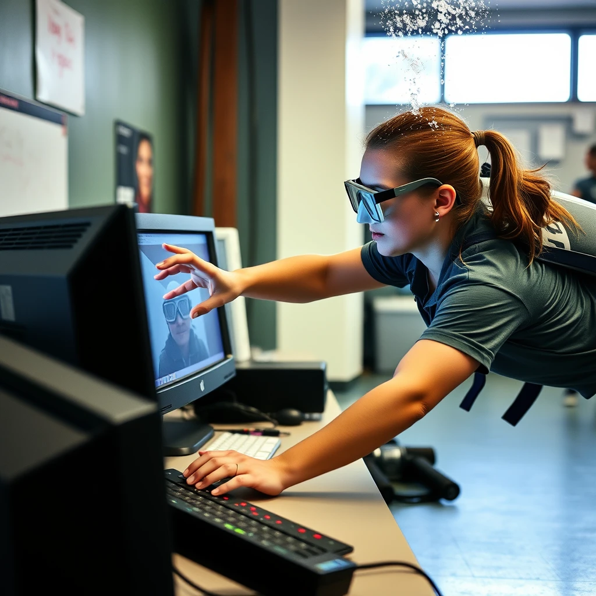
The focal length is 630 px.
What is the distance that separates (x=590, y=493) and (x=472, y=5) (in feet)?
7.09

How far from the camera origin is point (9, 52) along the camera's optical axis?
6.42 feet

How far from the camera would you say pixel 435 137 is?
3.87 feet

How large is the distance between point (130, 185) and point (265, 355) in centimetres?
151

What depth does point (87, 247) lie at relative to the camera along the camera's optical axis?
60cm

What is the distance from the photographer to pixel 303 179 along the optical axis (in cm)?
434

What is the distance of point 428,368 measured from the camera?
0.93m

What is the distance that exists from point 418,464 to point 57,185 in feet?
5.92

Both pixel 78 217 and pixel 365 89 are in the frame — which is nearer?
pixel 78 217

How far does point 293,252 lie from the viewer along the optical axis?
14.3ft

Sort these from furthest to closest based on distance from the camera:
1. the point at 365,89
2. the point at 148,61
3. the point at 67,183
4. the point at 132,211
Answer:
the point at 365,89 > the point at 148,61 > the point at 67,183 > the point at 132,211

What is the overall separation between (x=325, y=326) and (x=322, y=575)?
3805 millimetres

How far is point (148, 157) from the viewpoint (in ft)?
11.4

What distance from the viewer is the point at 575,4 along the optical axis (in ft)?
17.8

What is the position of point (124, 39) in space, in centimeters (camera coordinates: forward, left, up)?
(308, 84, 126)

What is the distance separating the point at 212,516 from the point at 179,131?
3697 mm

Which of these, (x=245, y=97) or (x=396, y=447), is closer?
(x=396, y=447)

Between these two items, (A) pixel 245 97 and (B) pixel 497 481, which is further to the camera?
(A) pixel 245 97

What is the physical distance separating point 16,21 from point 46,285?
1715 millimetres

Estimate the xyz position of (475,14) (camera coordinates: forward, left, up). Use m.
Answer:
(1.12, -0.31, 0.50)

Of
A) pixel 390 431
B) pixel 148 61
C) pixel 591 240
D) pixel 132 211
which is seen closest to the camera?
pixel 132 211

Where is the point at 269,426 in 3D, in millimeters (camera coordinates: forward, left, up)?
(1426, 64, -290)

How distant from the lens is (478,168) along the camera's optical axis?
1238 mm
